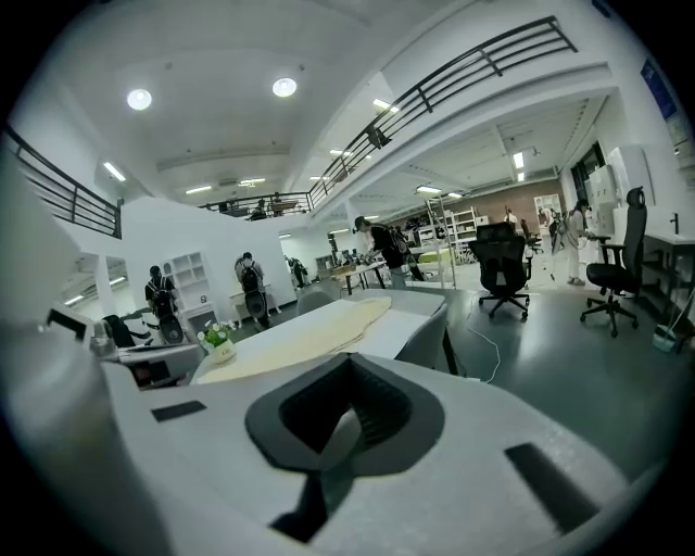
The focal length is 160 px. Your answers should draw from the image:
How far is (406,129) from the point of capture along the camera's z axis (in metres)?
2.128

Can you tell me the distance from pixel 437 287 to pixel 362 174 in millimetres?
2917

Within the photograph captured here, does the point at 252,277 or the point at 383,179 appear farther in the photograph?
the point at 383,179

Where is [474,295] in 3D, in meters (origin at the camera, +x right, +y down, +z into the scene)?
(1.886, 0.348, 2.141)

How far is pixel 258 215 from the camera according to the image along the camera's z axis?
521.9cm

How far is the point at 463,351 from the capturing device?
1214 mm

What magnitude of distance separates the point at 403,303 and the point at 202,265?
4.133 meters

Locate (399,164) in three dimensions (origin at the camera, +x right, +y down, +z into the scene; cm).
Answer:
(89.1, -198.4, 260.7)

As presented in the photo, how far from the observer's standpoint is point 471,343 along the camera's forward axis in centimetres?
126.0

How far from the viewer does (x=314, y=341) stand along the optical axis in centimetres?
65.2

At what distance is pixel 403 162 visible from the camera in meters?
2.521

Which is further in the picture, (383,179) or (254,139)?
(254,139)

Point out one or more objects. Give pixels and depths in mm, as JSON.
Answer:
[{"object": "pants", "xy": [316, 331], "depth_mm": 744}]

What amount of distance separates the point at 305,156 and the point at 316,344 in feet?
22.699

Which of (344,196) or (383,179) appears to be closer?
(383,179)

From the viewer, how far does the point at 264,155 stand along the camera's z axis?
550.8 centimetres

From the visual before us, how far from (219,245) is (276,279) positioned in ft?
5.287

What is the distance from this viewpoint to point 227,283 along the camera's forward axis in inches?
130.62
